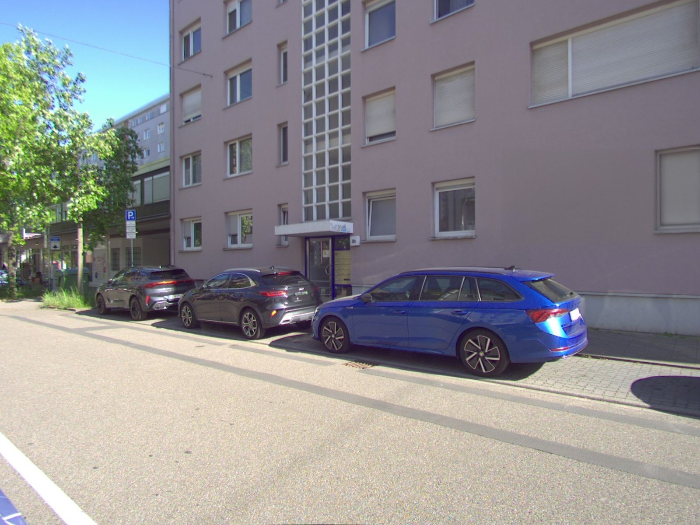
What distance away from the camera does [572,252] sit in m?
9.46

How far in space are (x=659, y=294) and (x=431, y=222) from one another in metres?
4.94

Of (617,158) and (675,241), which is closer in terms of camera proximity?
(675,241)

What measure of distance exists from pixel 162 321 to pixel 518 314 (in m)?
10.4

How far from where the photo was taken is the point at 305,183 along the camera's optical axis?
14679 millimetres

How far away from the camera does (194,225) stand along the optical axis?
18940 millimetres

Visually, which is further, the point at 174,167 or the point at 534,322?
the point at 174,167

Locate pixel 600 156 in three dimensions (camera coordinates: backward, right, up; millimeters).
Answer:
(-9189, 5065, 2086)

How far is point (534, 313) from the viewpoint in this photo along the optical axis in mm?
5817

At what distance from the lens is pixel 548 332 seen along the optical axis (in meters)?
5.72

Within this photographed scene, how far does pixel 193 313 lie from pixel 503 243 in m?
7.71

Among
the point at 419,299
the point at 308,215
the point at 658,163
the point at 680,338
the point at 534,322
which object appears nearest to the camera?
the point at 534,322

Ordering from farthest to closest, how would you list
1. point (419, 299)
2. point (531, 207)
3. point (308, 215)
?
1. point (308, 215)
2. point (531, 207)
3. point (419, 299)

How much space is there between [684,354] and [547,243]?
11.1 feet

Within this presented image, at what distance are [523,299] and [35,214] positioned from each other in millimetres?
18823

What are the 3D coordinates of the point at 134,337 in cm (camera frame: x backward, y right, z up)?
(-970, -494, -166)

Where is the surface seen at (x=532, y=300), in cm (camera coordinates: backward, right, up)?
(-588, 238, -48)

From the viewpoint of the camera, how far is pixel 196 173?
61.3 ft

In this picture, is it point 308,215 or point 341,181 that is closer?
point 308,215

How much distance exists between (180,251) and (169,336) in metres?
10.3

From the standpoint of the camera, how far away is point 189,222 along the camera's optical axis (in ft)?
62.3

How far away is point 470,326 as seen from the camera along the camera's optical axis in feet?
20.4

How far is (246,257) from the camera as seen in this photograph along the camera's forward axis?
16146mm
